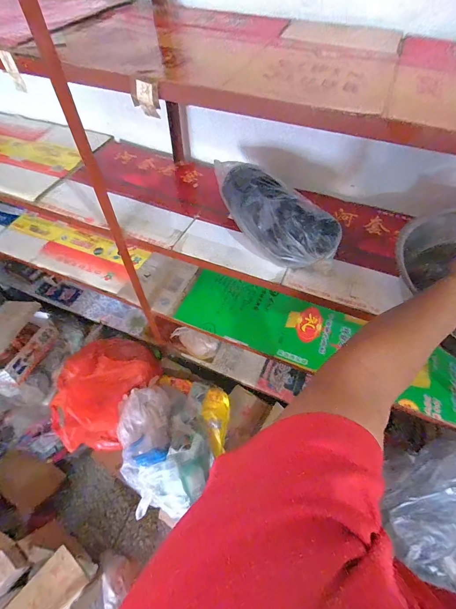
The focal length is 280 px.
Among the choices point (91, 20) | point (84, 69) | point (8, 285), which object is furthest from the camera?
point (8, 285)

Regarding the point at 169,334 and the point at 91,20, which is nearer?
the point at 91,20

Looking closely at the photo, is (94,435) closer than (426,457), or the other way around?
(426,457)

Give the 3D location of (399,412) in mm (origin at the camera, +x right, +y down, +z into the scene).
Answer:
(439, 276, 724)

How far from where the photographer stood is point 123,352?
3.489ft

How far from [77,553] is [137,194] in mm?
983

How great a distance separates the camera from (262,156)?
74.3 centimetres

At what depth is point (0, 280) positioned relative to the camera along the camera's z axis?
4.403 ft

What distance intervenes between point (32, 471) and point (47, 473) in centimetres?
5.5

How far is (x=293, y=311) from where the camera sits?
871 millimetres

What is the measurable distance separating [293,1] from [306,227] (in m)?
0.454

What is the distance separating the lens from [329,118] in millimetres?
314

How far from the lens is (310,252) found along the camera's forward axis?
512 mm

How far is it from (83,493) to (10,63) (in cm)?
138.6

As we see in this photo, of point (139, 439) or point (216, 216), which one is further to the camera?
point (139, 439)

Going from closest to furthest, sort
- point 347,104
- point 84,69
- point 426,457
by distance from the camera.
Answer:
point 347,104 < point 84,69 < point 426,457

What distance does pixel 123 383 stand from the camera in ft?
3.159

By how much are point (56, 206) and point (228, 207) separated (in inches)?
16.56

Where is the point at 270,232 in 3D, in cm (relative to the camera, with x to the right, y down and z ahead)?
(7.9, -13.4, 52.8)

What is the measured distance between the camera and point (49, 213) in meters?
0.679

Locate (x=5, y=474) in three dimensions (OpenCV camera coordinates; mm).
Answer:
(-815, 625, 1040)

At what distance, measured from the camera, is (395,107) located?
31.2 centimetres

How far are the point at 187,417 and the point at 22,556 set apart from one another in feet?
1.762
